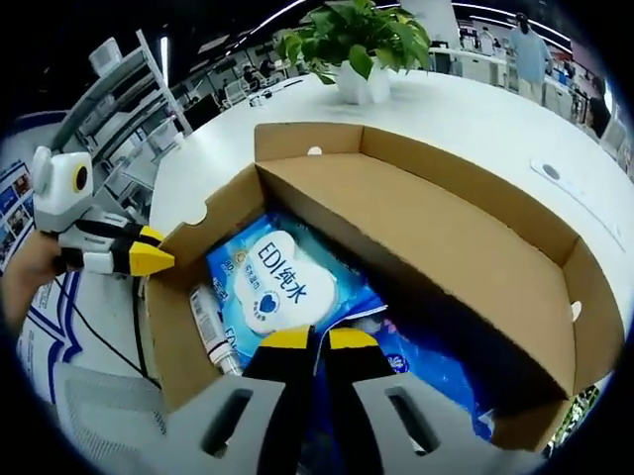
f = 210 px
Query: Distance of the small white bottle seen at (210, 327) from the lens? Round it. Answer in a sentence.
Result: The small white bottle seen at (210, 327) sits 16 cm from the camera.
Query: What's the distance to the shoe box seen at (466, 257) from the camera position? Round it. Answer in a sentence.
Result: From the lens, the shoe box seen at (466, 257) is about 9 cm away.
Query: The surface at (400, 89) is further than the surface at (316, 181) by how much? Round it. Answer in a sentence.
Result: Relative to the surface at (316, 181), the surface at (400, 89) is further back by 33 cm.
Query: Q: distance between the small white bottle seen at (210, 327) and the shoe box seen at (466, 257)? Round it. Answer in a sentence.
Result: The estimated distance from the shoe box seen at (466, 257) to the small white bottle seen at (210, 327) is 20 cm.
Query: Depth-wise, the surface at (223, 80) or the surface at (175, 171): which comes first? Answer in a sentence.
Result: For the surface at (223, 80) versus the surface at (175, 171), closer to the camera is the surface at (175, 171).
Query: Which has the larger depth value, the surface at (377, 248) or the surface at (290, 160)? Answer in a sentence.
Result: Comparing the surface at (290, 160) and the surface at (377, 248), the more distant object is the surface at (290, 160).
